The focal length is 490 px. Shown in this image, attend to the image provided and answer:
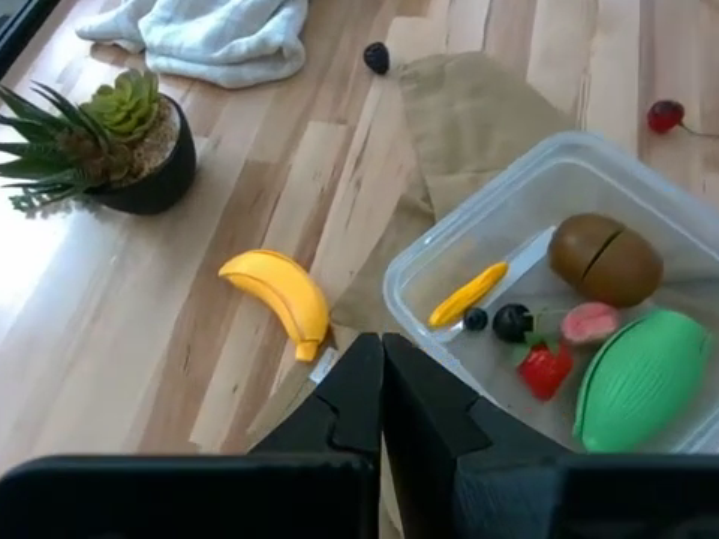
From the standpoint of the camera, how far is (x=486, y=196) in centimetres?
29.1

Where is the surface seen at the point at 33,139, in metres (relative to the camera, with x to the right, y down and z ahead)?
(-0.222, -0.088, 0.321)

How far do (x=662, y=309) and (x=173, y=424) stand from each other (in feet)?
1.068

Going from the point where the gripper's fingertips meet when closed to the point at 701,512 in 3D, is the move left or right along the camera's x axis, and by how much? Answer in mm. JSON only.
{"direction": "right", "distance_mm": 19}

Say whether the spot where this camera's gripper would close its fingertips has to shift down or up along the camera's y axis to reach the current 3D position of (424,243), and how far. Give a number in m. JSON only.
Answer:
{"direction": "up", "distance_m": 0.035}

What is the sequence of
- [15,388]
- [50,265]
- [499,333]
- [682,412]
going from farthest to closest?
[50,265], [15,388], [499,333], [682,412]

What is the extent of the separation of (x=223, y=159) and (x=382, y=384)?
383 millimetres

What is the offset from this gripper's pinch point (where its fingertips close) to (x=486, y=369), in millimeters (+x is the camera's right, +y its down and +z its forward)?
(74, 43, 202)

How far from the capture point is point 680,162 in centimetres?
37.2

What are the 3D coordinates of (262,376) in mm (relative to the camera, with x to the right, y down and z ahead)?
(-67, 73, 330)

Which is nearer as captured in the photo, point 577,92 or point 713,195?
point 713,195

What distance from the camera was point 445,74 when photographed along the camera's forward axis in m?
0.435

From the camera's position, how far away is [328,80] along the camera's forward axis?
0.454m

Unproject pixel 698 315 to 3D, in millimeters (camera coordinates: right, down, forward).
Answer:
(208, 28, 303)

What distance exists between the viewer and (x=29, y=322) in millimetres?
370

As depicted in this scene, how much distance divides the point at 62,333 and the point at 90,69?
0.303 m

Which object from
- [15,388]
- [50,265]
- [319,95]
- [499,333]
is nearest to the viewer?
[499,333]

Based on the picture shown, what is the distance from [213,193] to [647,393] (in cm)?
33.9

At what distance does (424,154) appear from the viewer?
0.400m

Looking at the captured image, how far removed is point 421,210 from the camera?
375 millimetres

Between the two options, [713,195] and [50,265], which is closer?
[713,195]

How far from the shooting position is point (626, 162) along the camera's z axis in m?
0.294

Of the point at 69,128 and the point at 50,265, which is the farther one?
the point at 50,265

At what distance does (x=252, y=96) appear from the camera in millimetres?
455

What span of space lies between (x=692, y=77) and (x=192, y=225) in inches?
16.98

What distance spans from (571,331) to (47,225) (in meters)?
0.425

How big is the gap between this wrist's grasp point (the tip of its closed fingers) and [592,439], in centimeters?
20.6
